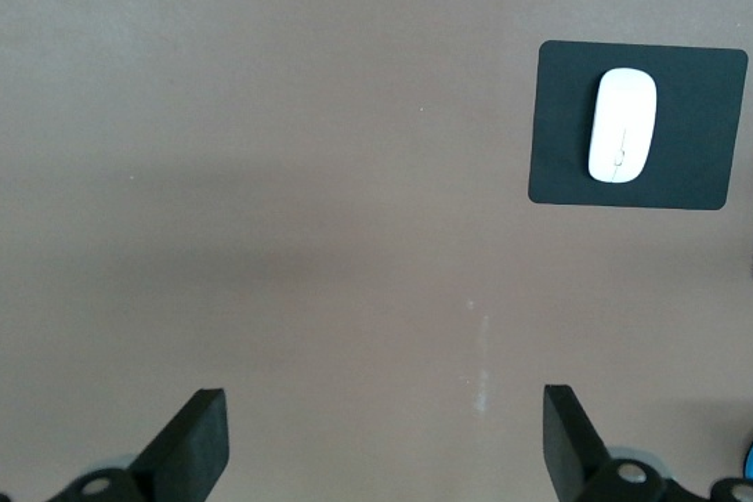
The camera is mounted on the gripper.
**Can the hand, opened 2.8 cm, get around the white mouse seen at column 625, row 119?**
No

